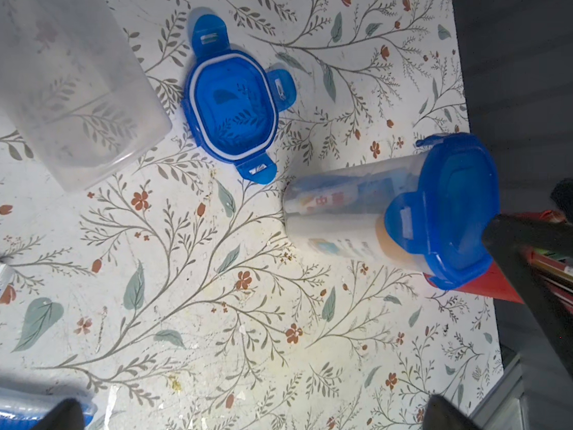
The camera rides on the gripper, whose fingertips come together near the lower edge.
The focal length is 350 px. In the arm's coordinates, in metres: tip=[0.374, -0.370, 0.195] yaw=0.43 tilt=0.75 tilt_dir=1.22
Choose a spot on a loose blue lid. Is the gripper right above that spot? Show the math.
Loose blue lid: at (231, 100)
Spot straight below the gripper: (111, 305)
Offset right in the picture ≈ 0.091 m
Offset up in the picture ≈ 0.148 m
Picture right, in the arm's axes = (cos(yaw), sin(yaw)) = (cos(0.43), sin(0.43)) = (0.909, 0.417)
Picture up, in the arm's axes = (-sin(yaw), cos(yaw)) = (-0.417, 0.909)
Move = offset right · picture right + offset up · picture up = 0.091 · (0.909, 0.417) + 0.148 · (-0.417, 0.909) = (0.021, 0.172) m
Target = tip + move = (0.374, -0.370) + (0.021, 0.172) = (0.395, -0.198) m
Distance to move = √(0.021² + 0.172²) = 0.173 m
Lined up (within 0.02 m)? 0.173 ≥ 0.02, so no
